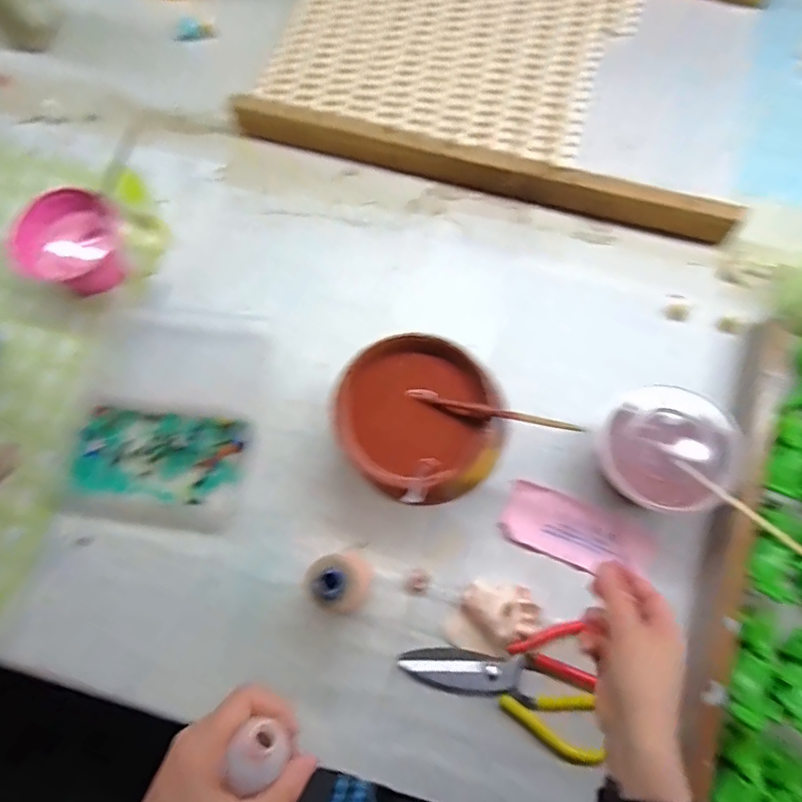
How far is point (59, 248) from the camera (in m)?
0.55
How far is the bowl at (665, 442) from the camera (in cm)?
49.1
